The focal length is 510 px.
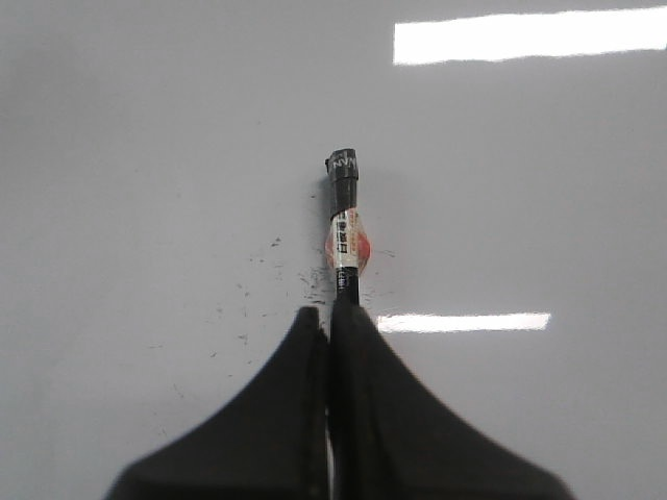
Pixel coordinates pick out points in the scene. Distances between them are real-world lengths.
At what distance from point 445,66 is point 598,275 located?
180 mm

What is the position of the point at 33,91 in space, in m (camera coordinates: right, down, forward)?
(-0.221, -0.100, 0.379)

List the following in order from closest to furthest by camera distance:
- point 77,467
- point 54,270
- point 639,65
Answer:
1. point 77,467
2. point 54,270
3. point 639,65

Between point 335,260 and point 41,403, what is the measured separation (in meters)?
0.206

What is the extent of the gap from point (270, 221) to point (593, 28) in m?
0.277

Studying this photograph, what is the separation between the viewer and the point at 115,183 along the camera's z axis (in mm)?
361

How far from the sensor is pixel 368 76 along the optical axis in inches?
14.82

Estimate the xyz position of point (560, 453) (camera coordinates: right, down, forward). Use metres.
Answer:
(0.137, 0.138, 0.313)

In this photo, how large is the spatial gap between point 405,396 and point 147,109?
1.137 feet

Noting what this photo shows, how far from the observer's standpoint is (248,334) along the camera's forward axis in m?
0.334

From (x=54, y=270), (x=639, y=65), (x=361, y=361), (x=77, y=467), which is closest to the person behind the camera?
(x=361, y=361)

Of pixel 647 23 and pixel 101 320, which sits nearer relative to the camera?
pixel 101 320

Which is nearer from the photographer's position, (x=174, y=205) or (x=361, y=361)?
(x=361, y=361)

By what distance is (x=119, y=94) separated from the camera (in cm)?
37.8

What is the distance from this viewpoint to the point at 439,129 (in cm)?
36.5

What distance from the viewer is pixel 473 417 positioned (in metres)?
0.318

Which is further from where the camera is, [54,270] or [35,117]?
[35,117]

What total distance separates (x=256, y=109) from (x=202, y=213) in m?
0.085

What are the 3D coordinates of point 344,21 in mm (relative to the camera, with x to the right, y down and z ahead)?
(8, -155, 388)

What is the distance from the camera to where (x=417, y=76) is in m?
0.376

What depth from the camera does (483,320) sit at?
1.092 feet

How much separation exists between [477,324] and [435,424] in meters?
0.274

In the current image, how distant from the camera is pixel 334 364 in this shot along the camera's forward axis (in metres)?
0.113
